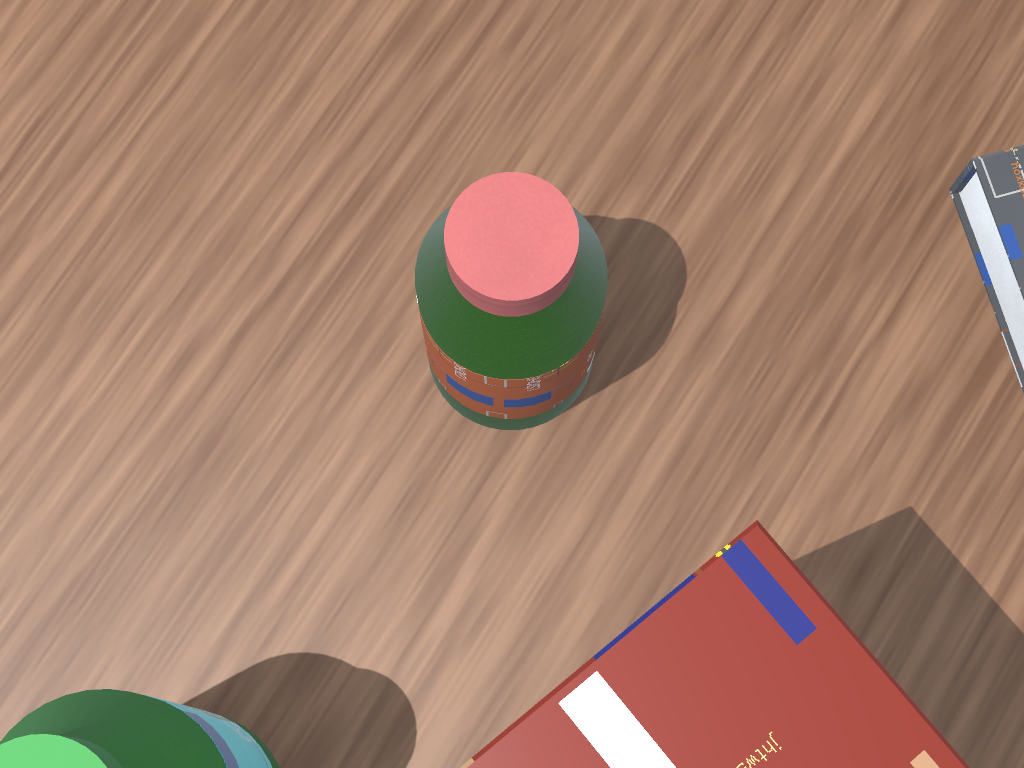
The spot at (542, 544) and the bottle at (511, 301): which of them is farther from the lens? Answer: spot at (542, 544)
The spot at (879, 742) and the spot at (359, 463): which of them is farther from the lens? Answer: spot at (359, 463)
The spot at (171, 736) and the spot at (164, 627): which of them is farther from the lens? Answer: spot at (164, 627)
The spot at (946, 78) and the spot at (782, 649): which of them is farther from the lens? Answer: spot at (946, 78)
